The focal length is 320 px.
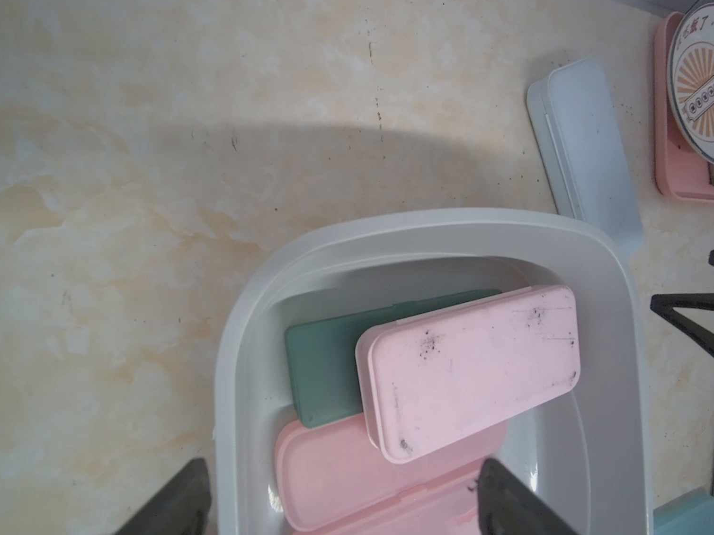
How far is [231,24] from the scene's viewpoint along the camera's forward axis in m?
0.234

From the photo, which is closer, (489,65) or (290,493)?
(290,493)

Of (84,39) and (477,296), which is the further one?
(477,296)

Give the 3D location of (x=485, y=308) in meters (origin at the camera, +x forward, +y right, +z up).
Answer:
(0.244, 0.094, -0.030)

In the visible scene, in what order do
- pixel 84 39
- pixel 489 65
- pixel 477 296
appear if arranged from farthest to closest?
pixel 489 65 > pixel 477 296 > pixel 84 39

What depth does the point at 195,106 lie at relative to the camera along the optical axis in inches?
8.72

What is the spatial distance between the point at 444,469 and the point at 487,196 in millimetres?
239

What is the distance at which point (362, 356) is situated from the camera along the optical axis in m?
0.214

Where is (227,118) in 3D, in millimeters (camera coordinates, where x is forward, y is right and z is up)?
(230, -94, 100)

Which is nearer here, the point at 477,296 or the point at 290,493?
the point at 290,493

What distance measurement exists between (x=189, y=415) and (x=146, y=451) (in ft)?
0.110

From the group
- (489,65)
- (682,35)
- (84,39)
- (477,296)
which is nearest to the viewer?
(84,39)

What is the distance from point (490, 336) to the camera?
24.4cm

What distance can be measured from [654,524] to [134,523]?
1.997 feet

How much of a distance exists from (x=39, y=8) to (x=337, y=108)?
0.194m

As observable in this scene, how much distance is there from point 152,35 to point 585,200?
0.417m

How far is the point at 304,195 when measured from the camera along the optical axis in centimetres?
25.1

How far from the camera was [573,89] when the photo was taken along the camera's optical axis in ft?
1.133

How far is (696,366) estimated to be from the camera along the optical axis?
46.9 cm

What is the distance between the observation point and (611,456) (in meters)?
0.317

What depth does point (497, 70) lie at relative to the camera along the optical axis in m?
0.335

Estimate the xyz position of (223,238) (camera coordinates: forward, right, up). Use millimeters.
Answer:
(224, -97, 19)

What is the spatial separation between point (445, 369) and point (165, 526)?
0.195 metres
